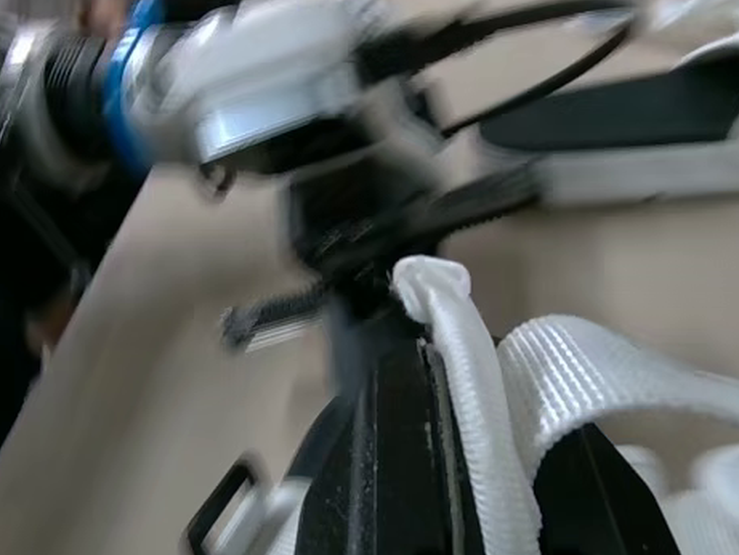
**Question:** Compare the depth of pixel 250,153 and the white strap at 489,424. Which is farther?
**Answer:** pixel 250,153

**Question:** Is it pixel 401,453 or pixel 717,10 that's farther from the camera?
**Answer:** pixel 717,10

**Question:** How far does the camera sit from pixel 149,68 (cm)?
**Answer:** 27.4

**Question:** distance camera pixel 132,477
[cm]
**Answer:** 25.0

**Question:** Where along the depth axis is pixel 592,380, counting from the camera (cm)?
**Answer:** 6.7

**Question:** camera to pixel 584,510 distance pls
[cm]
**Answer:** 5.9

